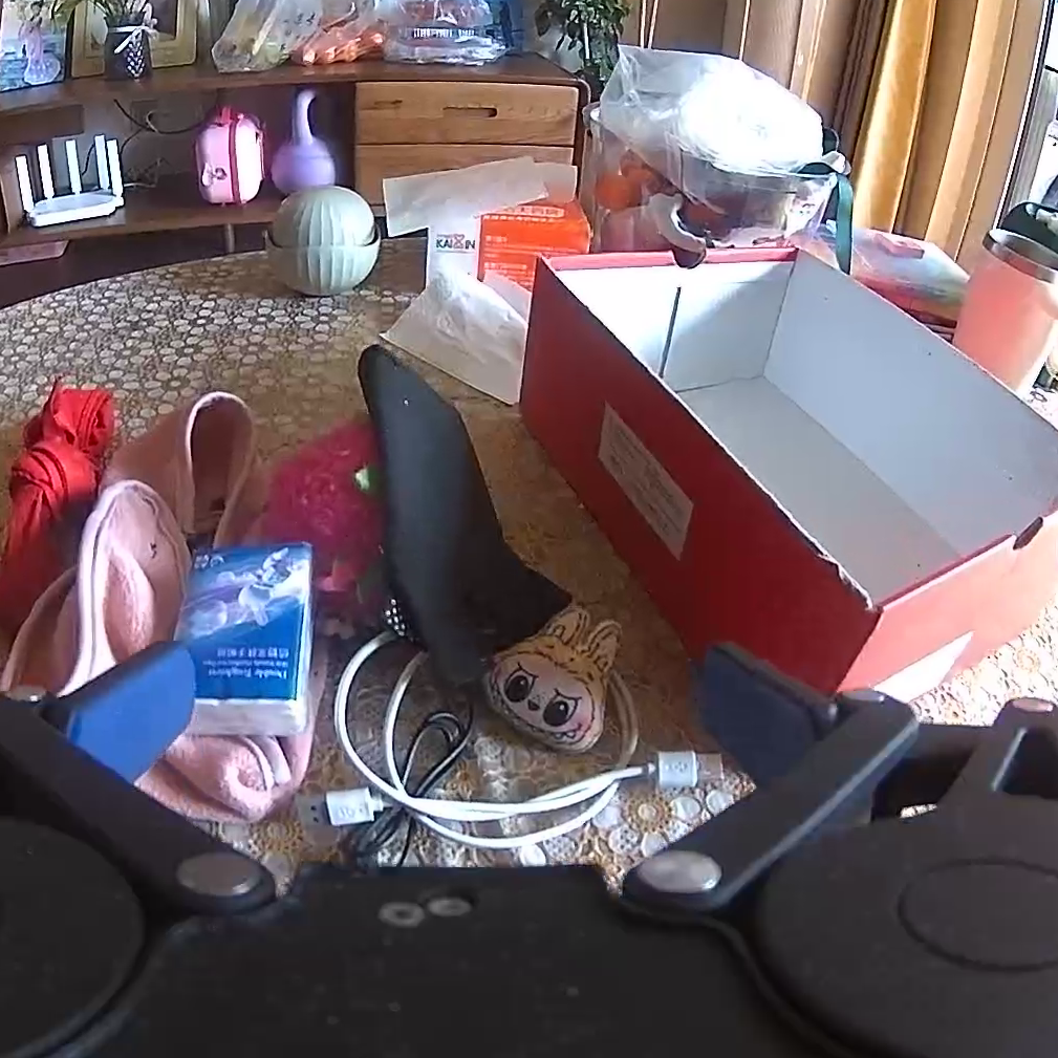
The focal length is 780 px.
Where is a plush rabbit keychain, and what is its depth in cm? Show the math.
Pixel: (553, 681)
Opposite edges: (527, 735), (588, 610)
Size in the image = √((588 - 527)² + (735 - 610)²) = 139 px
Actual size ≈ 5.7 cm
Distance from the camera = focal length · actual size / size in the image = 780 · 5.7 / 139 = 32.0 cm
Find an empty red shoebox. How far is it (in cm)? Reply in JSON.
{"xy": [720, 484], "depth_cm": 29.2}
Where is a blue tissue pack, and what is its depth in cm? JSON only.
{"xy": [251, 633], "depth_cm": 27.2}
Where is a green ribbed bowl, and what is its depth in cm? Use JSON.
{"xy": [320, 233], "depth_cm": 56.1}
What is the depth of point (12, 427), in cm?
45.4
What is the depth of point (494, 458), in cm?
44.9
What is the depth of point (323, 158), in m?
1.612
